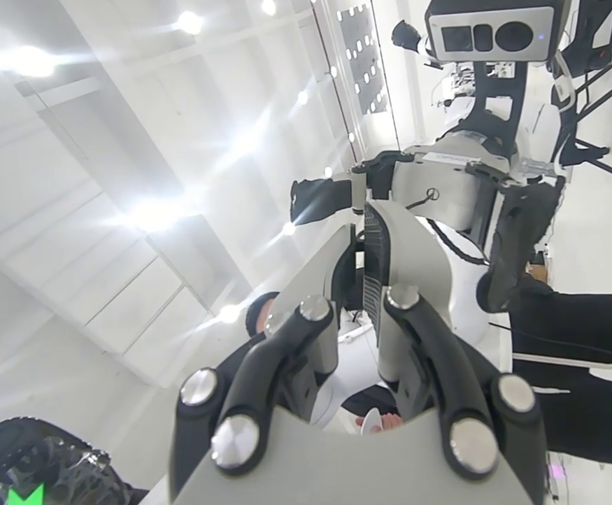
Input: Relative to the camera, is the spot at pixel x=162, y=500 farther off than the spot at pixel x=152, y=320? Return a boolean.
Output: False
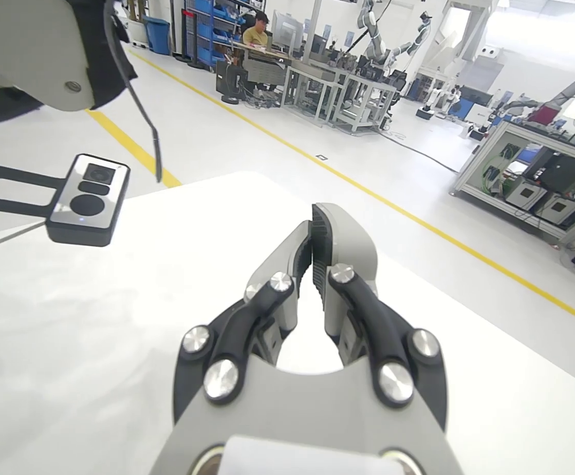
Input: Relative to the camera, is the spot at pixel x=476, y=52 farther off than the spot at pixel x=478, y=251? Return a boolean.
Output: True
